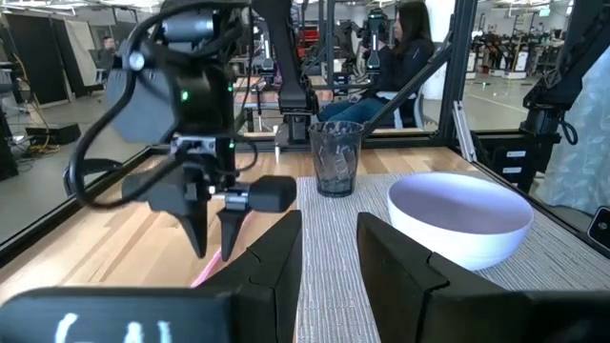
To grasp the dark cup seen at [335, 136], the gripper must open about 0.078 m.
